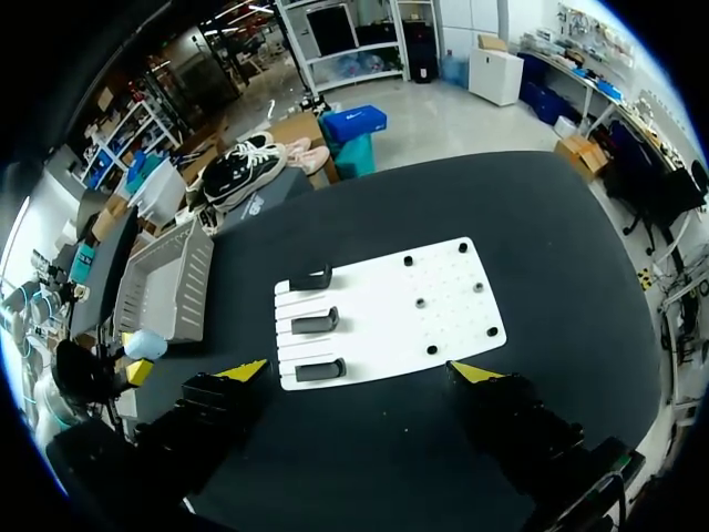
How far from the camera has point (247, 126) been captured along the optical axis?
7.515 ft

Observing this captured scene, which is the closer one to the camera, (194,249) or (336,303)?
(336,303)

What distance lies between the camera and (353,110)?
1141mm

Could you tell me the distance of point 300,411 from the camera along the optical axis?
0.878 ft

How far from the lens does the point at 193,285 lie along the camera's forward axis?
0.35 m

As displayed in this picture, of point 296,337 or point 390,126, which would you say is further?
point 390,126

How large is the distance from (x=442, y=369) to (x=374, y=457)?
14.0cm

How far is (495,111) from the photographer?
5.182 feet

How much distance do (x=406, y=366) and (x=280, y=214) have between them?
341 millimetres

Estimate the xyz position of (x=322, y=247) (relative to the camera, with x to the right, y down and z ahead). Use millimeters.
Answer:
(-57, -48, 361)

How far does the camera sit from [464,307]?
0.892 ft

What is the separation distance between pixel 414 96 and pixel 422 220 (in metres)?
2.43

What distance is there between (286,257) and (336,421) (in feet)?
0.85

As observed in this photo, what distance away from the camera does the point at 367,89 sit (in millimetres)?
2132

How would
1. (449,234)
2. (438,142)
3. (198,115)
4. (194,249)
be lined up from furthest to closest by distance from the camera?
1. (198,115)
2. (438,142)
3. (194,249)
4. (449,234)

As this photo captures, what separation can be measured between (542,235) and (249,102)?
14.499ft

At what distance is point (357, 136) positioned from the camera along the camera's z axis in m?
1.15

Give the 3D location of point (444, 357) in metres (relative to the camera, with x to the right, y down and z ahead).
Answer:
(0.102, 0.094, 0.254)

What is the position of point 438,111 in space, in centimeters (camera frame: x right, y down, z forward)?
(73.4, -155.7, 168.4)

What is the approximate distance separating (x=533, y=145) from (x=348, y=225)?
6.716 feet

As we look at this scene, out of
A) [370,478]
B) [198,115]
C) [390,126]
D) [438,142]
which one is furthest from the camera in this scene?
[198,115]

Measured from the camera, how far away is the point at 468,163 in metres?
0.38
